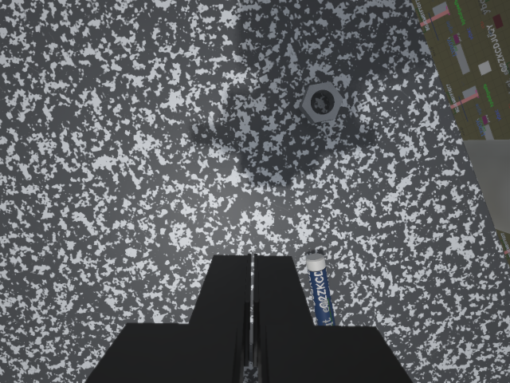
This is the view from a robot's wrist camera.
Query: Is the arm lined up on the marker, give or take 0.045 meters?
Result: No.
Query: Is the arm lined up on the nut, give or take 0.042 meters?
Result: No.
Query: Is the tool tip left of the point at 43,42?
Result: No.
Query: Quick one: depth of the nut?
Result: Approx. 0.216 meters.
